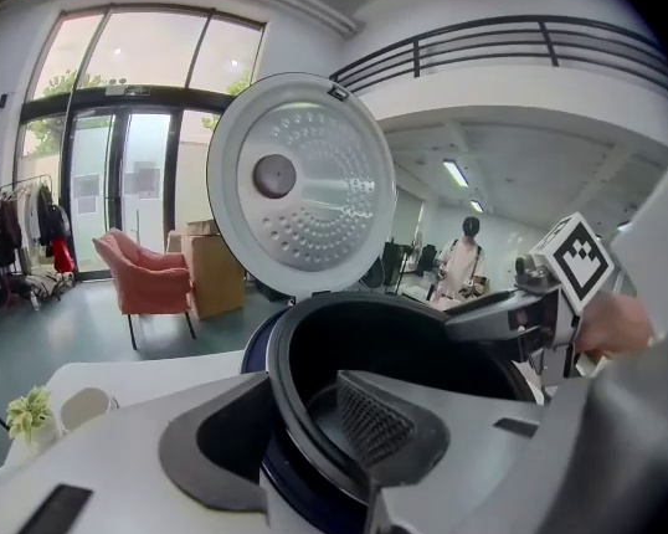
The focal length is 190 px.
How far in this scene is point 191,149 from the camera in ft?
6.401

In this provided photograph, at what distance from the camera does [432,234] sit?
595.9 centimetres

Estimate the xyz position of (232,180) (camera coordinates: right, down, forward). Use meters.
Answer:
(-0.089, -0.080, 0.147)

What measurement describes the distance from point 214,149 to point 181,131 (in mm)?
3116

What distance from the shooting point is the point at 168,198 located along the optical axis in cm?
190.4

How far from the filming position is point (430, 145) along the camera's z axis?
280.2 cm

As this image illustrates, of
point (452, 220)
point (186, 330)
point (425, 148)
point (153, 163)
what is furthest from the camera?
point (452, 220)

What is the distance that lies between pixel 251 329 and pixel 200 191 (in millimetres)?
2143

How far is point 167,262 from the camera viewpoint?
1298 mm

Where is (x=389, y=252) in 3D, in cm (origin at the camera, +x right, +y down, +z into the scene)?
(133.4, -34.9, 451.9)

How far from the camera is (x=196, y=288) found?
1392 mm

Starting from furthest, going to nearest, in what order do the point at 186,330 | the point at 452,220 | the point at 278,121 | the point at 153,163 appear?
1. the point at 452,220
2. the point at 153,163
3. the point at 186,330
4. the point at 278,121

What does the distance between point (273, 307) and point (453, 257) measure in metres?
2.079

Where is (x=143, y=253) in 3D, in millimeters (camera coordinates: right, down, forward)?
(-1647, -149, 1143)

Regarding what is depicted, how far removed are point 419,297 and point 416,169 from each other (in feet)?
11.983

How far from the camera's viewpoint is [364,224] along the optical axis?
0.283 meters

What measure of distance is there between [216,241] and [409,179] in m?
5.393

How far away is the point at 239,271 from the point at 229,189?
5.931 ft

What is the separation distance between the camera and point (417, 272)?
20.790ft

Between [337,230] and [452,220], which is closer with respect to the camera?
[337,230]

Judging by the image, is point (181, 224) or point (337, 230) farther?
point (181, 224)

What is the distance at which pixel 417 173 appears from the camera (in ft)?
14.390

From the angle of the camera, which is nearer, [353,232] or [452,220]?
[353,232]
